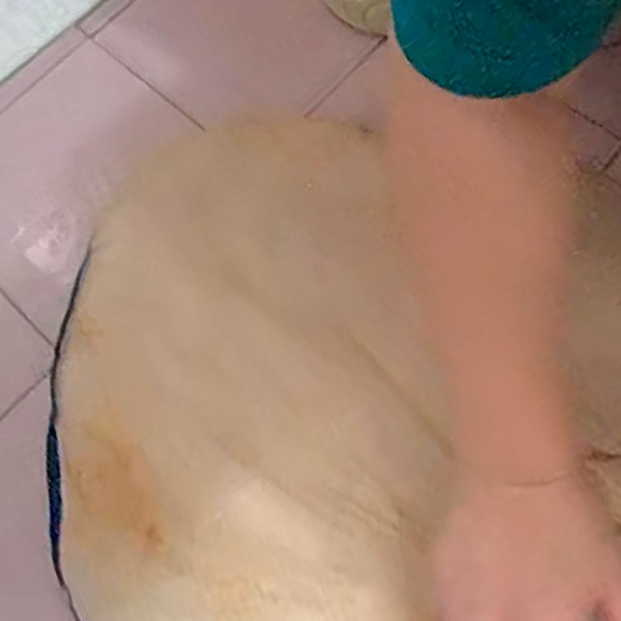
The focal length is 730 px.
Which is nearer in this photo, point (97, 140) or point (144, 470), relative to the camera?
point (144, 470)

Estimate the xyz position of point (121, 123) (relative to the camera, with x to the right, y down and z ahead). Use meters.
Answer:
(-0.161, -0.159, 0.594)

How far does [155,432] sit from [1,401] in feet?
0.40

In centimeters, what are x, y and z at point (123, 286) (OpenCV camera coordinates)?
(-13.7, -1.9, 52.6)

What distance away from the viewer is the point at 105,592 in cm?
45.5

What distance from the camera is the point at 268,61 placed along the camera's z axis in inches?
24.15

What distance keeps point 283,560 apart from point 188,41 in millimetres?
426

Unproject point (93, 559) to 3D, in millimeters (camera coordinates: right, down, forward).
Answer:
(-132, 145, 463)

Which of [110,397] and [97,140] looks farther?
[97,140]

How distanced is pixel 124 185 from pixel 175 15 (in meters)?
0.18

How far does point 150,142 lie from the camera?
58.5 centimetres

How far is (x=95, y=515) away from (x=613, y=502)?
11.93 inches

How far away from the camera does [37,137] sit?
22.81 inches

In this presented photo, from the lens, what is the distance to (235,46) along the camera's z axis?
0.62 m

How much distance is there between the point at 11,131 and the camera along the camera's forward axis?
580 mm

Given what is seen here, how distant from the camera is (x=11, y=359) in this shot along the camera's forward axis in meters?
0.54

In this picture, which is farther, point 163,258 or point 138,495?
point 163,258

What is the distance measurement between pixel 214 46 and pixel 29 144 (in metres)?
0.18

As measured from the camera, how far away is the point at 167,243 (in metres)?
0.55

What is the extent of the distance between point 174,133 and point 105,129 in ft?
0.20

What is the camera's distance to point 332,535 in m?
0.48
